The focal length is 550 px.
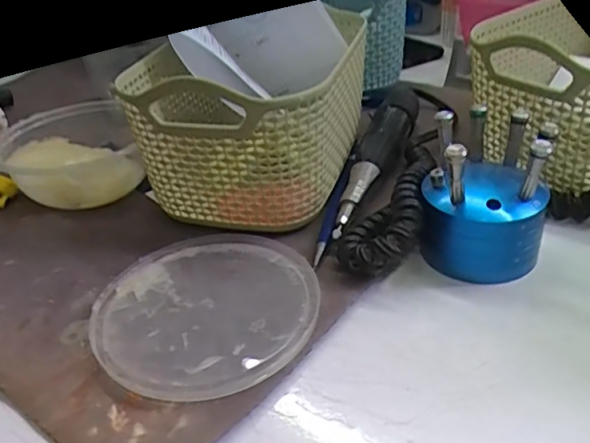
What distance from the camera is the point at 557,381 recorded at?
0.726 ft

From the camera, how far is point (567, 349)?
9.18 inches

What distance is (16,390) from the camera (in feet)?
0.758

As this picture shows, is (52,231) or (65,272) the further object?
(52,231)

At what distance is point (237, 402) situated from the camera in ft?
0.721

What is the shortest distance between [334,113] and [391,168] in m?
0.062

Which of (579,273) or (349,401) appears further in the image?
(579,273)

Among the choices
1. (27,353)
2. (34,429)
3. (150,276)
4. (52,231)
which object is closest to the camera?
(34,429)

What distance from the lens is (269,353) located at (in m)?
0.234

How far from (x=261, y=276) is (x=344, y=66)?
4.92 inches

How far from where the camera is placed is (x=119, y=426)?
217 mm

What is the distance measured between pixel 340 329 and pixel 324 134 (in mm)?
102

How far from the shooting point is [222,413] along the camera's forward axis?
0.709 ft

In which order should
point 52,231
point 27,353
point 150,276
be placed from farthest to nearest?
point 52,231 → point 150,276 → point 27,353

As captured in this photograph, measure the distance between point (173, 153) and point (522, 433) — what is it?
204 millimetres

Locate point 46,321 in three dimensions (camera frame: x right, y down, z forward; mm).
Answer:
(-120, 49, 269)

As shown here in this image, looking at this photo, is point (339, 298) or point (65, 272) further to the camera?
point (65, 272)

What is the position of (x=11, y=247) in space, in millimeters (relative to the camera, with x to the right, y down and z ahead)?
(-165, 15, 323)

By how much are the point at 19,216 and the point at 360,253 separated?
22.6cm

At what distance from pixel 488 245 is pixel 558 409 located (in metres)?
0.078

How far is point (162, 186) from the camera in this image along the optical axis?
308 mm

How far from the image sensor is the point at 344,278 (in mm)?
275

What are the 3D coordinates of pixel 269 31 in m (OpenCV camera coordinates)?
(-0.017, -0.129, 0.376)
